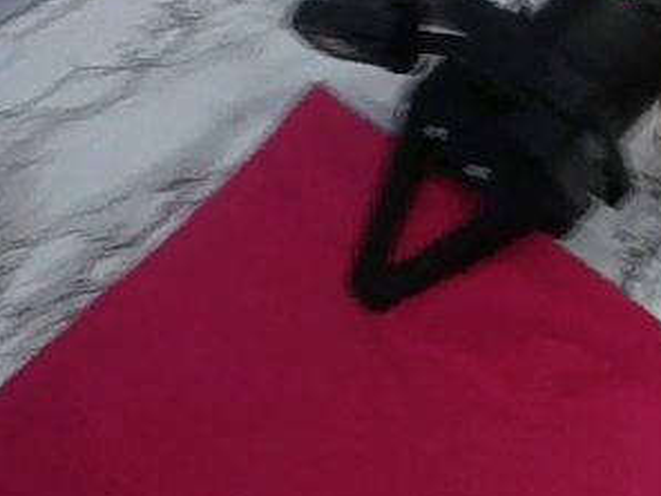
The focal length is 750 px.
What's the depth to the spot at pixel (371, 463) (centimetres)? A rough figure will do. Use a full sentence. The estimated depth of the spot at pixel (371, 463) from the camera is 25 cm.
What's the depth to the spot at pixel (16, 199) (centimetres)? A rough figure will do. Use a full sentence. The estimated depth of the spot at pixel (16, 199) from the camera is 34 cm.
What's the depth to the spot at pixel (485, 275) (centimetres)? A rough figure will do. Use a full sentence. The estimated depth of the spot at pixel (485, 275) from the camera is 28 cm.
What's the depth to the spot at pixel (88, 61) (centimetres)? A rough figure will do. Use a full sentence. The estimated depth of the spot at pixel (88, 61) from the camera is 40 cm.
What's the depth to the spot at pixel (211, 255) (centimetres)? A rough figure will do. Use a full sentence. The estimated depth of the spot at pixel (211, 255) from the camera is 30 cm.
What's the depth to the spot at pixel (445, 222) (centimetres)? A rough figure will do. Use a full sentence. The estimated depth of the spot at pixel (445, 222) from the camera is 26 cm.
